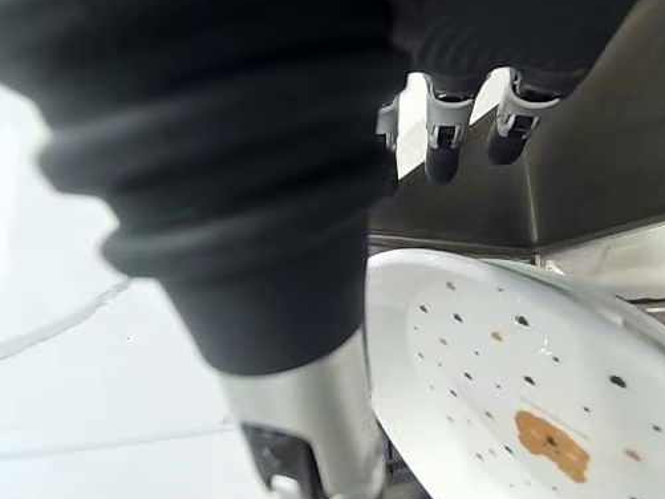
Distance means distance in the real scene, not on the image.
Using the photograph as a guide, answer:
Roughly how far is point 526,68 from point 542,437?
14.9 cm

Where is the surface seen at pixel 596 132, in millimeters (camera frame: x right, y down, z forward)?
(101, -45, 149)

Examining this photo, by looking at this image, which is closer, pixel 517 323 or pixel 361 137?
pixel 361 137

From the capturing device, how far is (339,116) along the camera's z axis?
2.07 inches

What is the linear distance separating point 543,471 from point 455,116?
0.514 feet

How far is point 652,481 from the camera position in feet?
0.400

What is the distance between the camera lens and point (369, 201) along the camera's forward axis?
60 millimetres

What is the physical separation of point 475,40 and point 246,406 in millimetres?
74

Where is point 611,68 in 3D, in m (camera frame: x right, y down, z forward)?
(0.092, -0.060, 0.128)

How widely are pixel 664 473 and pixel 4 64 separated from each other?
17.7cm

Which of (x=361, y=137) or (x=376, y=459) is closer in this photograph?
(x=361, y=137)

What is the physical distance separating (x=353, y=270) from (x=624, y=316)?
67 mm

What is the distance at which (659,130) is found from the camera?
137mm

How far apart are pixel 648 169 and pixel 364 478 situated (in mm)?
157

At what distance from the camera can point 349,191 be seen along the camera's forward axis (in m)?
0.057

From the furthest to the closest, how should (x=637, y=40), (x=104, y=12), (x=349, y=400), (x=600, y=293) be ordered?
(x=637, y=40)
(x=600, y=293)
(x=349, y=400)
(x=104, y=12)

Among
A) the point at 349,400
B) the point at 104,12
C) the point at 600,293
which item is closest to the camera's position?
the point at 104,12

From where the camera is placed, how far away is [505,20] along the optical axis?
0.065 metres

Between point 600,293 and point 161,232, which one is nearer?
point 161,232

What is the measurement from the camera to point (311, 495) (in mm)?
72

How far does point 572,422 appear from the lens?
141 mm

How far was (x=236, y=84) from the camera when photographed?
46 mm

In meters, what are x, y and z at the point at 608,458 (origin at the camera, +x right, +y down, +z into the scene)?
(0.095, 0.072, 0.135)
